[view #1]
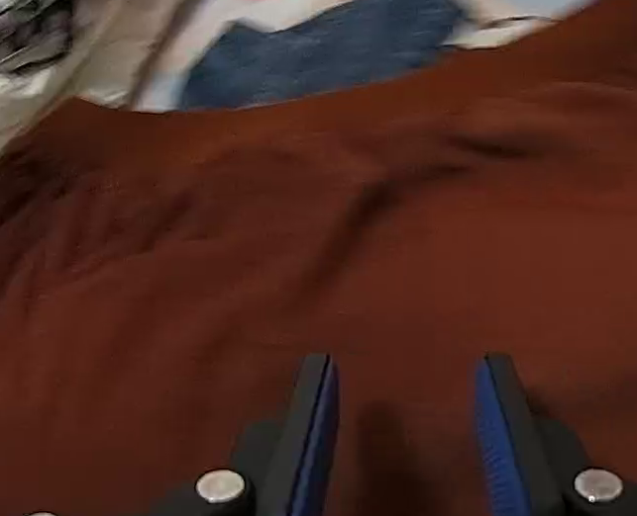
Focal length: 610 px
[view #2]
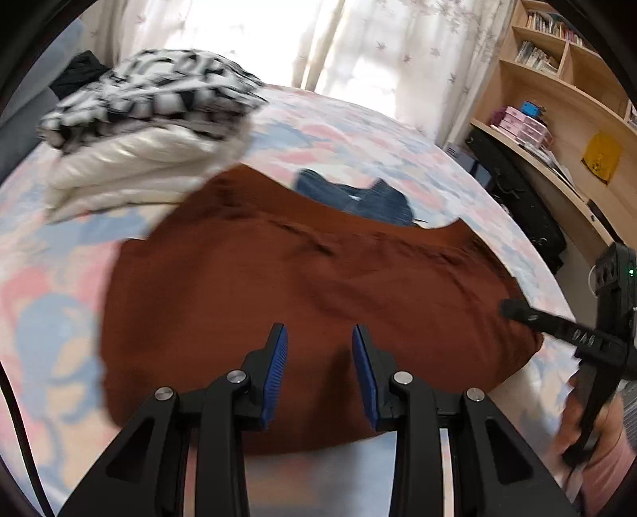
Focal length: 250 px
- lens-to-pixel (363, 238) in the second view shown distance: 0.243m
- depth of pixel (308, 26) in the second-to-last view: 0.346m
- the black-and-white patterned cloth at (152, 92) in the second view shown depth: 0.149m
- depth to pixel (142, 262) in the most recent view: 0.149m
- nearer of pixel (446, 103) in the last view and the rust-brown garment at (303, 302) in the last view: The rust-brown garment at (303, 302) in the last view
